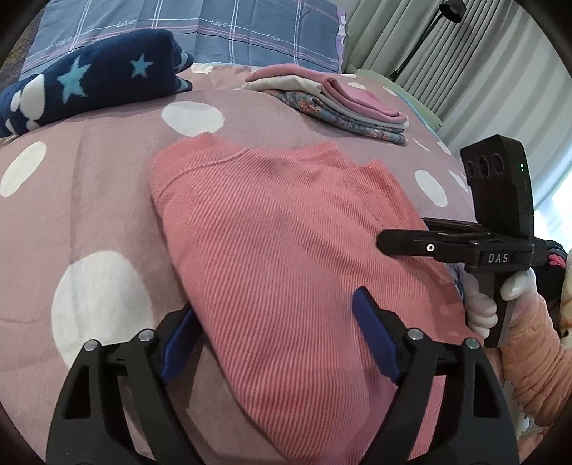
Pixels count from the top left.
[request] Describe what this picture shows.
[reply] A pink ribbed garment lies on a polka-dot bedspread between black gripper jaws, with a gloved hand holding a black gripper device at the right and folded fabrics behind.
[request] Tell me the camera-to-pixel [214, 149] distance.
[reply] ~11.8 cm
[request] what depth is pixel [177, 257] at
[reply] ~8.9 cm
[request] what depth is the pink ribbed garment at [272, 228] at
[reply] ~10.5 cm
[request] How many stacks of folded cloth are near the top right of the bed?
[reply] One
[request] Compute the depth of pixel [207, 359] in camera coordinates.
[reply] ~8.3 cm
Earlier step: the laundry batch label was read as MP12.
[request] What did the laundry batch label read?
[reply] MP12
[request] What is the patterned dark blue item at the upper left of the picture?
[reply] A folded or rolled piece of fabric
